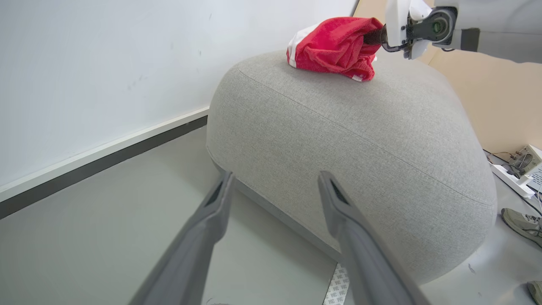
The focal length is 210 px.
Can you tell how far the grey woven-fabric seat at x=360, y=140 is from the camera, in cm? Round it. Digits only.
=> 33
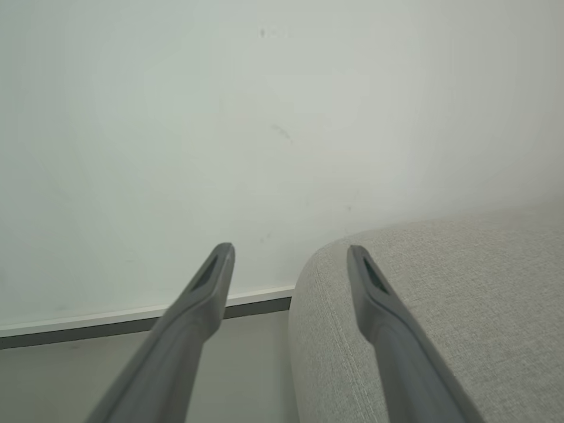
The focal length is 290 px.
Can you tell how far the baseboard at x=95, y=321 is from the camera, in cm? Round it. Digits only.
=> 65
